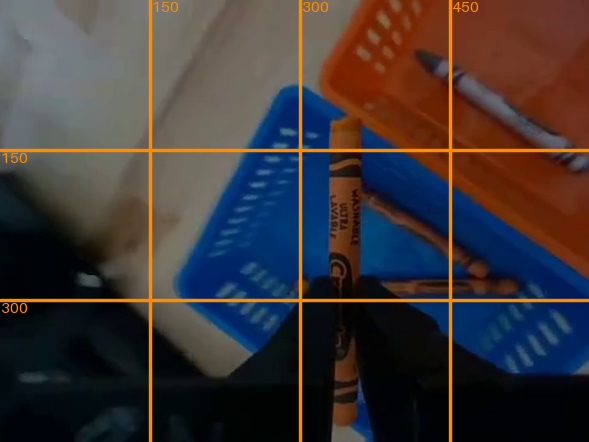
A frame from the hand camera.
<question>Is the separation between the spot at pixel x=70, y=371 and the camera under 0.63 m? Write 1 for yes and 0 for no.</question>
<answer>1</answer>
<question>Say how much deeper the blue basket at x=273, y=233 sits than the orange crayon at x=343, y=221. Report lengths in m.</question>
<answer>Seen from the camera, the blue basket at x=273, y=233 lies further off than the orange crayon at x=343, y=221 by about 0.137 m.</answer>
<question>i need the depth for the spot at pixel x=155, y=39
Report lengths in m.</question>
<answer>From the viewpoint of this photo, the spot at pixel x=155, y=39 is 0.229 m away.</answer>
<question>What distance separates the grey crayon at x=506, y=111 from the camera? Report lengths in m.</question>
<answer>The camera sees the grey crayon at x=506, y=111 at a depth of 0.178 m.</answer>
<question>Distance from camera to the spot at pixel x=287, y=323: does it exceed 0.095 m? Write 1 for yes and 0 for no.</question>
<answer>0</answer>
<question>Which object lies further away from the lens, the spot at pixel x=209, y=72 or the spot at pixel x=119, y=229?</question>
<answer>Depth comparison of the spot at pixel x=209, y=72 and the spot at pixel x=119, y=229: the farther is the spot at pixel x=119, y=229.</answer>
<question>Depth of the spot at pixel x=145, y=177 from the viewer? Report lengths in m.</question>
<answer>From the lens, the spot at pixel x=145, y=177 is about 0.257 m away.</answer>
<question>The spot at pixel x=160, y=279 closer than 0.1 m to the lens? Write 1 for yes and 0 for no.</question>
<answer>0</answer>
